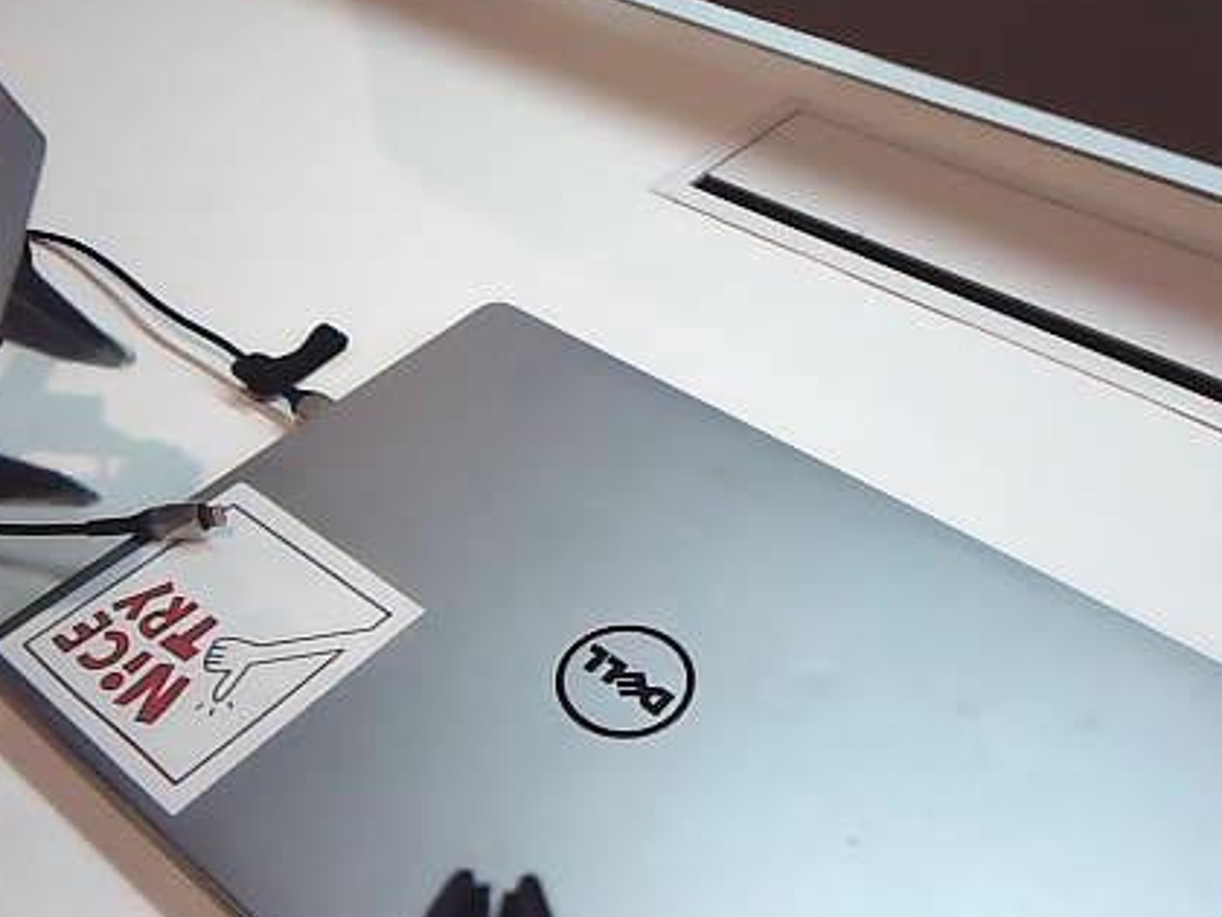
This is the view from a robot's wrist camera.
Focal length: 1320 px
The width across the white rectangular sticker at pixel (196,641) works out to 3.6 inches.
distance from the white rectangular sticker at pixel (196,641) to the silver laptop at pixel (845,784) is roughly 7.6 inches
